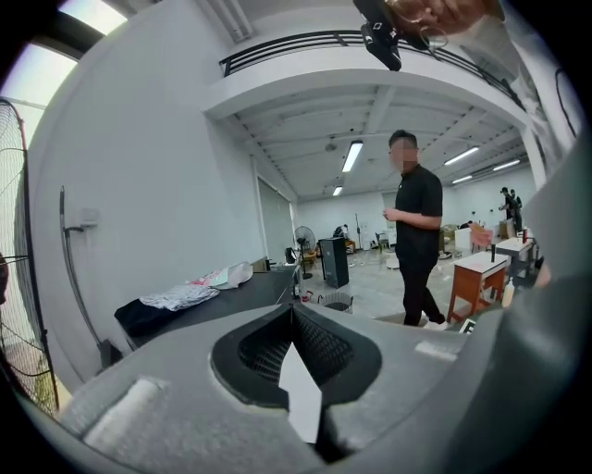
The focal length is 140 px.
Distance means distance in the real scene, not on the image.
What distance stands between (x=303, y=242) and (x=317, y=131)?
2639mm

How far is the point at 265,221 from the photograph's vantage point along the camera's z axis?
2955mm

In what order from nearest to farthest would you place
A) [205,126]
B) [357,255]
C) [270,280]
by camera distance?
[270,280] → [205,126] → [357,255]

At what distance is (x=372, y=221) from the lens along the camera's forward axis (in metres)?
4.967

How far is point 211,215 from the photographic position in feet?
3.739

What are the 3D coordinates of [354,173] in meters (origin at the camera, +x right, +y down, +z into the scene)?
(1.916, -1.943, 3.925)

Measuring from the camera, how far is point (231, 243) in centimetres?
139.4

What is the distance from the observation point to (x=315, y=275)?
3.680m

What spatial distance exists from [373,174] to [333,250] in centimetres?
329.2

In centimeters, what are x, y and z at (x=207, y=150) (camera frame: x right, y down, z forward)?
(-82.3, -83.1, 111.0)

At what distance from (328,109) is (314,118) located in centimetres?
23.6

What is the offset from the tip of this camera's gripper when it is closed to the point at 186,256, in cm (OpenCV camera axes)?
(-74.5, 9.0, 72.1)

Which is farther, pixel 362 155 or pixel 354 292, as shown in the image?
pixel 362 155

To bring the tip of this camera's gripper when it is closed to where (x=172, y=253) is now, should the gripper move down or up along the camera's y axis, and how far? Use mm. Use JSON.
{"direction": "down", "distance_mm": 55}

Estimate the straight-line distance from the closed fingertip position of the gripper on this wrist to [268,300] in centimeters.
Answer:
32.3

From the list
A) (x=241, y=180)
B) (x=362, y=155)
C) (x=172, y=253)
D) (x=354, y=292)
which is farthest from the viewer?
(x=362, y=155)

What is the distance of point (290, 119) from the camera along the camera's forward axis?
165.2cm

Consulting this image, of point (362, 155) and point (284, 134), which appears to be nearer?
point (284, 134)

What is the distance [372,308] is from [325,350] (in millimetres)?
2324

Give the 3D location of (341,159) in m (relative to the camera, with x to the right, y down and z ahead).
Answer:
(1.180, -1.849, 3.036)

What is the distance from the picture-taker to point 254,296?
42.7 centimetres

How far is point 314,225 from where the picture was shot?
17.068 feet

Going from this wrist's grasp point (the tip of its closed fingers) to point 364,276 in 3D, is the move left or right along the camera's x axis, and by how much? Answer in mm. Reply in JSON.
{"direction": "right", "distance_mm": 1702}

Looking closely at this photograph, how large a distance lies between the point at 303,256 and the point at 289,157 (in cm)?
281.4

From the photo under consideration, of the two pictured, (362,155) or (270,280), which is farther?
(362,155)

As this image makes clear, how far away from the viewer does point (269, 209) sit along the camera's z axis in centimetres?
328.1

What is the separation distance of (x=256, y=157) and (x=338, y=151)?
171.7 centimetres
